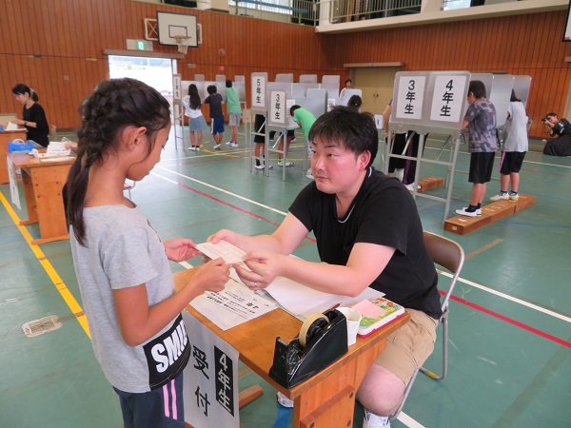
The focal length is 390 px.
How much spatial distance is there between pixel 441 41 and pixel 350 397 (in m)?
15.7

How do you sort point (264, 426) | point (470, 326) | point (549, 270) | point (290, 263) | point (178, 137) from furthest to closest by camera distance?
point (178, 137) > point (549, 270) > point (470, 326) > point (264, 426) > point (290, 263)

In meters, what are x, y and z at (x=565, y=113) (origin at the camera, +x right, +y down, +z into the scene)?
(8.59, -3.08, 11.91)

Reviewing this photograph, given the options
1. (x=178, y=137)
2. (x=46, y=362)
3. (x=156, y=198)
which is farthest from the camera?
(x=178, y=137)

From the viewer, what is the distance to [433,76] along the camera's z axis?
465cm

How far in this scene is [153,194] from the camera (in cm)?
580

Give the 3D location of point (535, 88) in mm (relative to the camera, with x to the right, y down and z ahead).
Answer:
(7967, -3991, 12391)

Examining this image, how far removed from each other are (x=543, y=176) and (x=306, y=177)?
4.59 m

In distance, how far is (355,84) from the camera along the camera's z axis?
58.7 feet

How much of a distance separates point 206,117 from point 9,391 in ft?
47.3

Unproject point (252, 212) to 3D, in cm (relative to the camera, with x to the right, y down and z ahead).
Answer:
(-43, -2, 504)

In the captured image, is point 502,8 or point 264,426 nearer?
point 264,426

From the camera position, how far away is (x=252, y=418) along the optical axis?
6.35ft

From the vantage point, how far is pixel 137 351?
3.67ft

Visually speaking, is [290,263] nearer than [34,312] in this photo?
Yes

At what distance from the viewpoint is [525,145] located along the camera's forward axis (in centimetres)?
532

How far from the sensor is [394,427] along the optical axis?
1.87 metres

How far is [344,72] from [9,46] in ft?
41.5

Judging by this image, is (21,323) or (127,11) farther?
(127,11)

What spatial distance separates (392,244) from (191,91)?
8.59 m

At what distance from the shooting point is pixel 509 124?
5.34 metres

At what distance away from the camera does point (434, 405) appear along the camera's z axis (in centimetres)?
202

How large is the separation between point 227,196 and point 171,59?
10.5 meters
